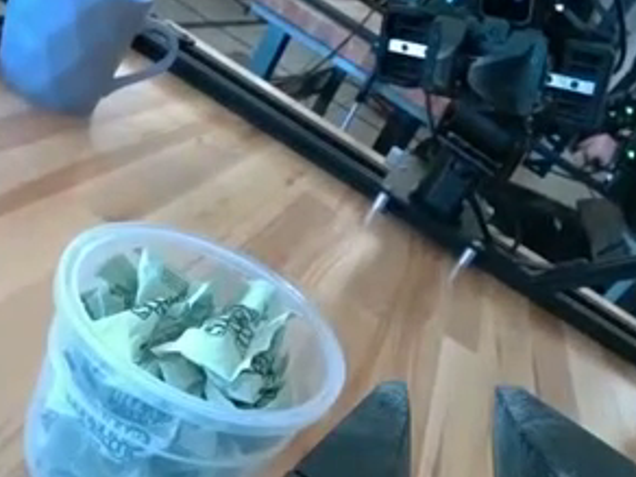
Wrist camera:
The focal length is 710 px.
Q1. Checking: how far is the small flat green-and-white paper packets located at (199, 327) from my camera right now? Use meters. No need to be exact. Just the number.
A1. 0.24

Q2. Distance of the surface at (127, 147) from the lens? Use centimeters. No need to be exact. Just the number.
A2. 56

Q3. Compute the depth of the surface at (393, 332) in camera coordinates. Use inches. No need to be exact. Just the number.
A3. 20

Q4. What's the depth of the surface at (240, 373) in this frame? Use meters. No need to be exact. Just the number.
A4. 0.23

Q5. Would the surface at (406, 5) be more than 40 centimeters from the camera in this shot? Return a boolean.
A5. true

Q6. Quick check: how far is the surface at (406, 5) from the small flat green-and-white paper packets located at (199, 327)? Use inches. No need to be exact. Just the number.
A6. 17

